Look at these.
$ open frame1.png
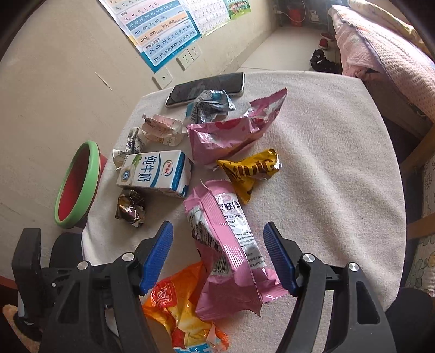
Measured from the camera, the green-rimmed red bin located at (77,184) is 41 cm away.
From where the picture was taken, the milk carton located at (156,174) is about 20 cm away.
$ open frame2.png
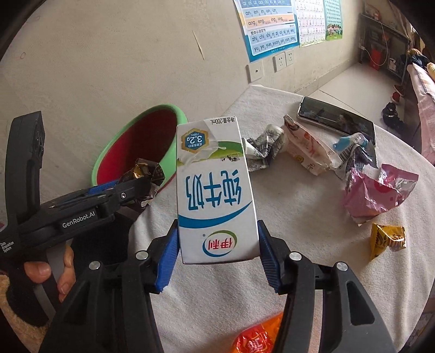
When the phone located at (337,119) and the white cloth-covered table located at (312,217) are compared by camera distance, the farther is the phone.
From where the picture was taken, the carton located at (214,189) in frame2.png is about 11 cm away.
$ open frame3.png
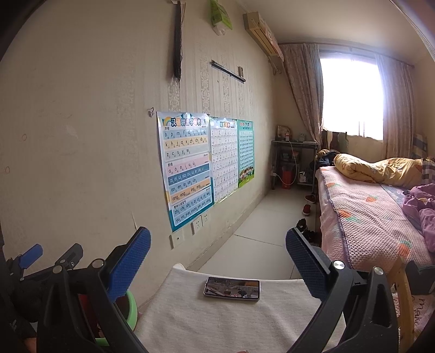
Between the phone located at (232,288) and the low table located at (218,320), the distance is 11 cm.
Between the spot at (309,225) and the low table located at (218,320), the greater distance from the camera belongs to the spot at (309,225).
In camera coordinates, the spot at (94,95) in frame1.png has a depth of 42 cm.
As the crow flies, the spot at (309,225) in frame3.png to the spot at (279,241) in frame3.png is 37 cm.
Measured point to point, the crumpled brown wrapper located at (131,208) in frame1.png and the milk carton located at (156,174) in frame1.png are 6 cm apart.
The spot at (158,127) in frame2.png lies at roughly 39 cm from the camera.
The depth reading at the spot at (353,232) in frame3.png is 50 cm.
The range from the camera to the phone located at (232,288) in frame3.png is 41 cm.
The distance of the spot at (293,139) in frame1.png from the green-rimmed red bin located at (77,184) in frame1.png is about 61 cm.
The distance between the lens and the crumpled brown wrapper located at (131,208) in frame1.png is 20 cm.
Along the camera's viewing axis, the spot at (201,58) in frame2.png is 44 cm out.
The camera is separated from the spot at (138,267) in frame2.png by 7 cm.
